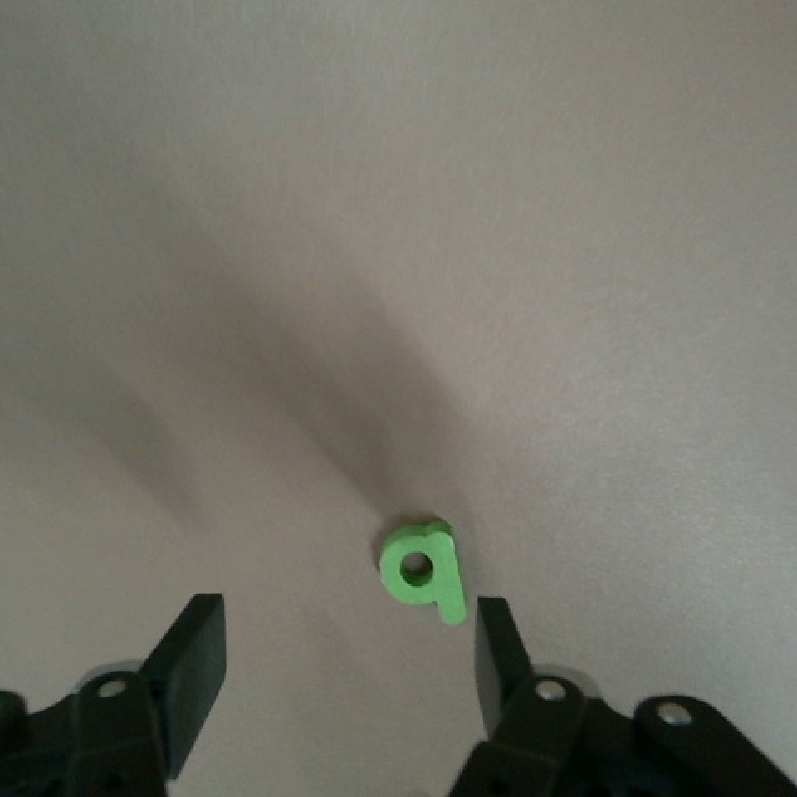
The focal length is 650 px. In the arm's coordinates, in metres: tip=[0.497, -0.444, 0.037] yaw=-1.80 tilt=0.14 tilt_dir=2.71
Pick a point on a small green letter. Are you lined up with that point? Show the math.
Small green letter: at (434, 581)
Spot straight below the gripper: (360, 569)
Offset right in the picture ≈ 0.024 m
Offset up in the picture ≈ -0.002 m
Picture right, in the arm's axes = (cos(yaw), sin(yaw)) = (cos(-1.80), sin(-1.80)) = (-0.227, -0.974)
Picture up, in the arm's axes = (-sin(yaw), cos(yaw)) = (0.974, -0.227)
Move = offset right × picture right + offset up × picture up = 0.024 × (-0.227, -0.974) + (-0.002) × (0.974, -0.227) = (-0.007, -0.023) m
New position = tip + move = (0.497, -0.444) + (-0.007, -0.023) = (0.490, -0.467) m
Length of the move = √((-0.007)² + (-0.023)²) = 0.024 m
Lined up (within 0.02 m)? 0.024 ≥ 0.02, so no
